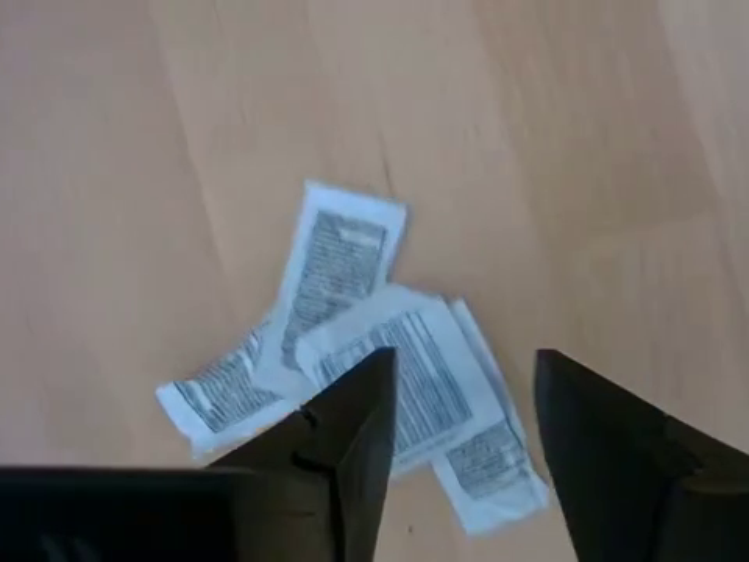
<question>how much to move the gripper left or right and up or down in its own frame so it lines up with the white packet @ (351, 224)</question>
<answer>You'd move 2.9cm to the left and 2.2cm up.</answer>
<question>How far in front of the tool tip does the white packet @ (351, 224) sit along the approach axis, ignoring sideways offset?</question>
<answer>Roughly 4.7cm ahead of the tips.</answer>
